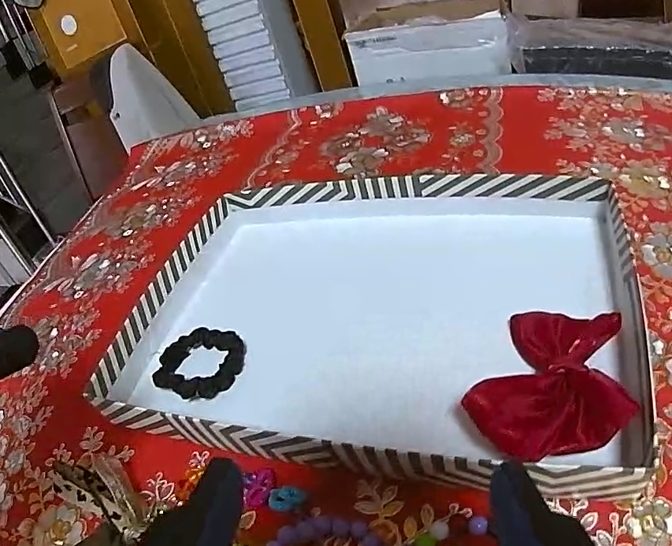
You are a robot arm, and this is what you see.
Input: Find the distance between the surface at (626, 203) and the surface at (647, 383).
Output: Approx. 20.6 centimeters.
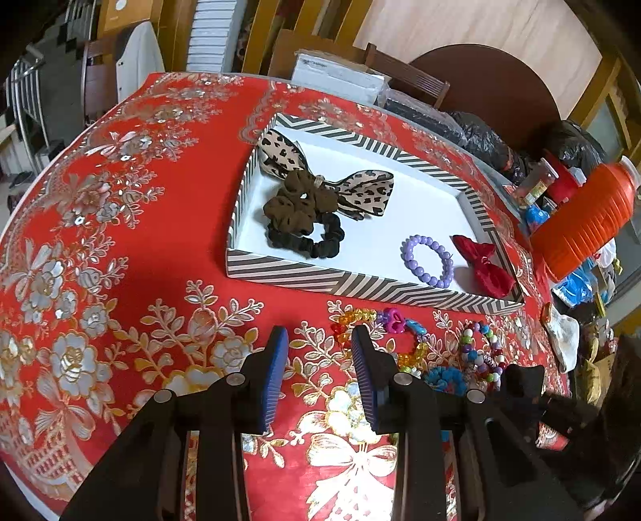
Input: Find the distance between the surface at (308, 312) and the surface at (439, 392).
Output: Approx. 12.2 centimeters.
